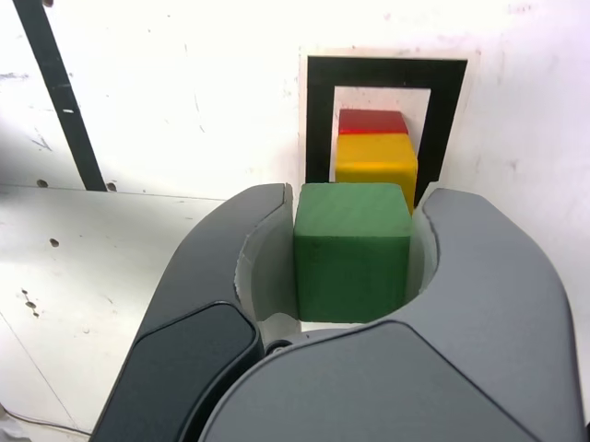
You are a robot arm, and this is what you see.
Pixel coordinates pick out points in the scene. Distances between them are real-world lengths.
distance the spot at [484, 52] and the spot at [354, 161]

Straight line: 0.119 meters.

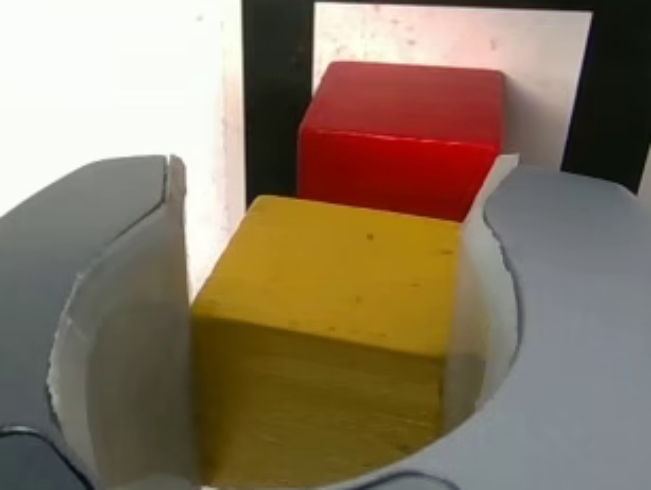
distance the spot at [242, 128] and the spot at [124, 37]

Straight line: 0.039 meters.

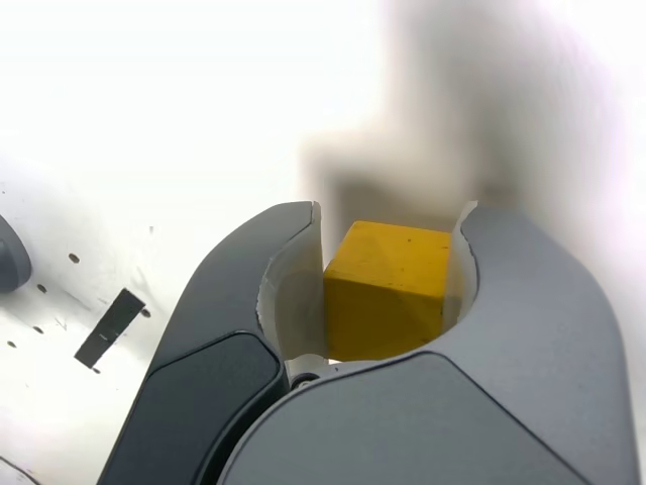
distance the spot at [356, 102] and the spot at [120, 341]

Straight line: 0.287 meters.

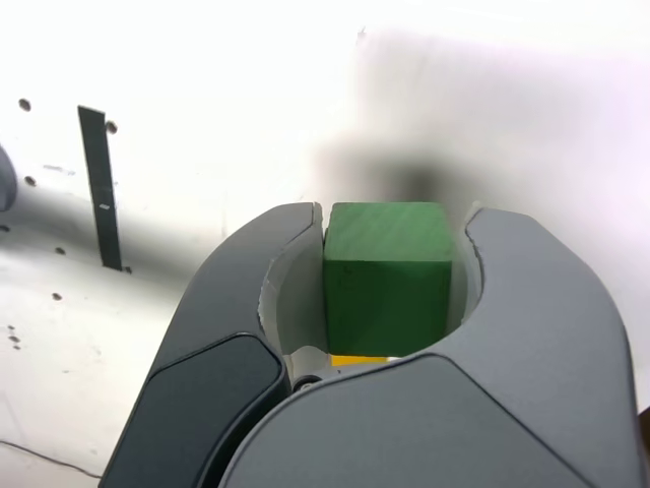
distance the spot at [639, 356] and the spot at [406, 179]

Straight line: 0.253 meters.

